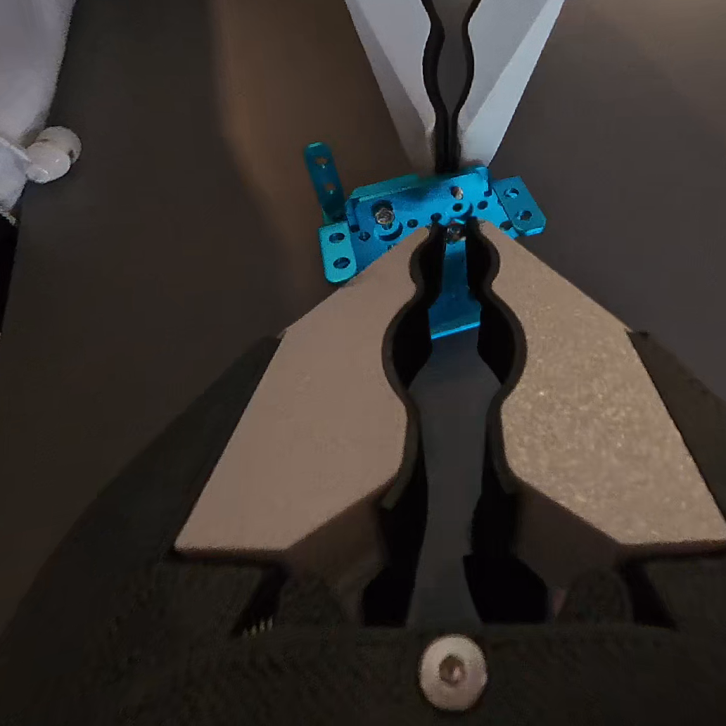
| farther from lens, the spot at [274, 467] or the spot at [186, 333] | spot at [186, 333] |
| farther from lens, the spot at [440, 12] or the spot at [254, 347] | spot at [440, 12] |
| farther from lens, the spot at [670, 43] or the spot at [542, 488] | spot at [670, 43] |
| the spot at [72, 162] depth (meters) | 0.205 |
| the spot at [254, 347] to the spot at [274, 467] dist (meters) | 0.026 |
